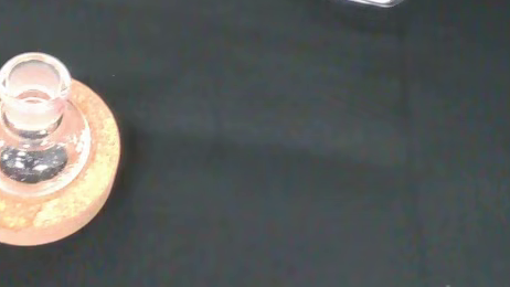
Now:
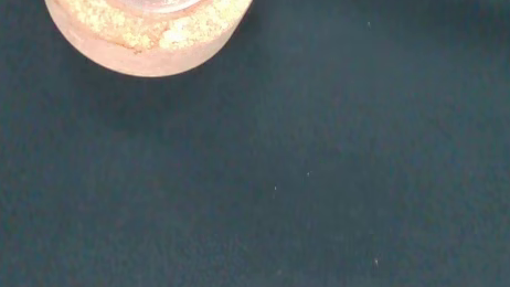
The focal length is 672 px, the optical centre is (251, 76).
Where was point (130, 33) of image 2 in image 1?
[10, 217]
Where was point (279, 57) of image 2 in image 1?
[145, 218]
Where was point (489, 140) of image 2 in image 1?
[324, 272]
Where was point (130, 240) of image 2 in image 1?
out of view
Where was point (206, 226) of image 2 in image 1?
out of view
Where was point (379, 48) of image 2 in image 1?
[229, 201]
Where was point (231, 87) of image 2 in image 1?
[103, 247]
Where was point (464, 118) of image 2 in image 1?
[302, 255]
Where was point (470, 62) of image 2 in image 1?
[307, 206]
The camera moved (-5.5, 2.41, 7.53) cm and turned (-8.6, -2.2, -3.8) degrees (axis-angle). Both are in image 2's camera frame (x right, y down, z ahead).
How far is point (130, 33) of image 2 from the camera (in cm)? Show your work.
Match in image 1: (10, 217)
Lens distortion: small
Without the rotation = (10, 217) rotated by (8.6, 2.2, 3.8) degrees = (38, 98)
Parallax in x = 38 − 130 = -92 px
Pixels from centre = 38 − 251 = -213 px
Depth = (focal length × move right − pixels from centre × move ahead) / parallax = (672 × (-5.5) − (-213) × 7.53) / (-92) = (-3696 − (-1603.89)) / (-92) = -2092.11 / (-92) = 22.7 cm
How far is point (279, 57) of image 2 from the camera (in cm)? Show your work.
Match in image 1: (145, 218)
Lens distortion: small
Without the rotation = (145, 218) rotated by (8.6, 2.2, 3.8) degrees = (167, 108)
Parallax in x = 167 − 279 = -112 px
Pixels from centre = 167 − 251 = -84 px
Depth = (focal length × move right − pixels from centre × move ahead) / parallax = (672 × (-5.5) − (-84) × 7.53) / (-112) = (-3696 − (-632.52)) / (-112) = -3063.48 / (-112) = 27.4 cm
